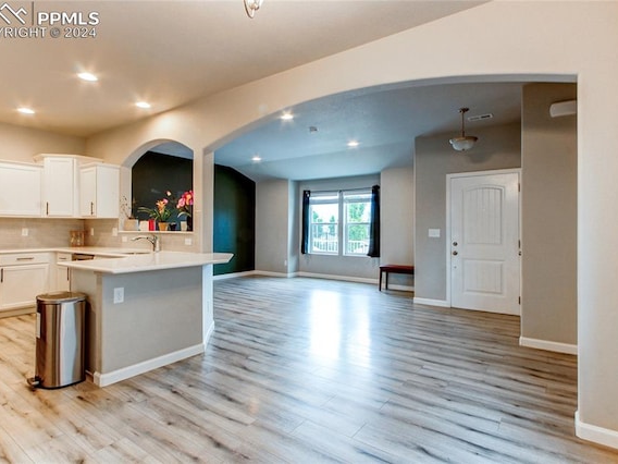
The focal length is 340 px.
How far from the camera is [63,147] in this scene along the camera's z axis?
5.77m

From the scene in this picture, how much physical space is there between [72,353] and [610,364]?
3.76 metres

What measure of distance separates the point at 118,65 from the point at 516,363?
475cm

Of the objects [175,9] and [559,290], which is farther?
[559,290]

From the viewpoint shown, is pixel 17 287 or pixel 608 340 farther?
pixel 17 287

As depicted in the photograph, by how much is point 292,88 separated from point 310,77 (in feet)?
0.75

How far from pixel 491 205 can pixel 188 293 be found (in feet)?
14.7

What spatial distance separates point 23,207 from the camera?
495cm

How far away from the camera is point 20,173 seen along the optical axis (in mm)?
4915

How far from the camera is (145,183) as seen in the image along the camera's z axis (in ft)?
22.3

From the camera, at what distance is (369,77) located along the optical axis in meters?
2.88

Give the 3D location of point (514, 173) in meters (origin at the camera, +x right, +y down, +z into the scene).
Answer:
(3.01, -0.85, 5.03)

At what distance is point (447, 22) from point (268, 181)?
23.6 ft

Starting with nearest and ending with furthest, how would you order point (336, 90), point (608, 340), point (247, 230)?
point (608, 340), point (336, 90), point (247, 230)

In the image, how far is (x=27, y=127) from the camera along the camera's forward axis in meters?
5.38

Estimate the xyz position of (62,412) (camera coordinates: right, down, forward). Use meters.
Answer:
(-1.67, 1.22, 2.34)

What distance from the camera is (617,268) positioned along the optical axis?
198 centimetres

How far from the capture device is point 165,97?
4.11m

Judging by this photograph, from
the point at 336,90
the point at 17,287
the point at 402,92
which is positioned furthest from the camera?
the point at 17,287

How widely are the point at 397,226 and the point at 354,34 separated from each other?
5.29 m

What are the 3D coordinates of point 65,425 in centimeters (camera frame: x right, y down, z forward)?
(-153, 122, 218)

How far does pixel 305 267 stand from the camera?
935 centimetres

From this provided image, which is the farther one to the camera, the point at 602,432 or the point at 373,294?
the point at 373,294
